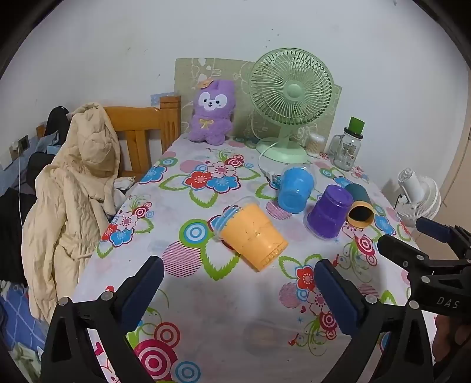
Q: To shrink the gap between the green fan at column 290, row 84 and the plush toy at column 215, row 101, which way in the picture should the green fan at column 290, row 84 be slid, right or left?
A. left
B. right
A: A
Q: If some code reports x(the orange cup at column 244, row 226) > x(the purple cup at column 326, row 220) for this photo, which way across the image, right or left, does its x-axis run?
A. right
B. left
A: B
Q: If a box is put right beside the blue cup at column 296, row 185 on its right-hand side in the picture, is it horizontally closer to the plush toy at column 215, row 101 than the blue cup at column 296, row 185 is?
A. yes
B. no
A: B
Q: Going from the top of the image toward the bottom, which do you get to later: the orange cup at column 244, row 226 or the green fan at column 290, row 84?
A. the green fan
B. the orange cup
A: B
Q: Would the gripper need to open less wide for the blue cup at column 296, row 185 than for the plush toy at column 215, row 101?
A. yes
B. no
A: A
